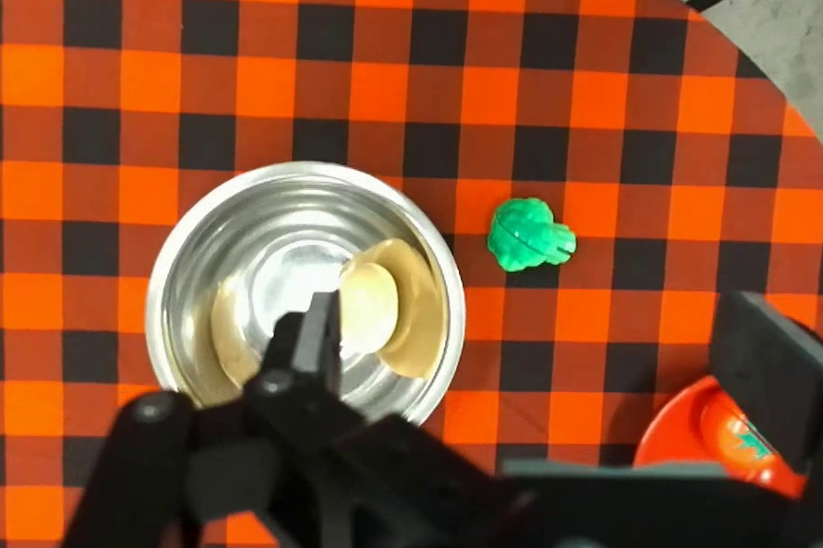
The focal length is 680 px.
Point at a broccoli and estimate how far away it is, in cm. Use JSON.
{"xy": [529, 234], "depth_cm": 47.3}
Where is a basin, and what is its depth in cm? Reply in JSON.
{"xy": [303, 172], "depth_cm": 43.0}
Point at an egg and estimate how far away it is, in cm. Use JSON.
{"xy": [369, 309], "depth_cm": 46.8}
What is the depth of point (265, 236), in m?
0.487
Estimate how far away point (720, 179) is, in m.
0.518
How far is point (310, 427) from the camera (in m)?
0.105
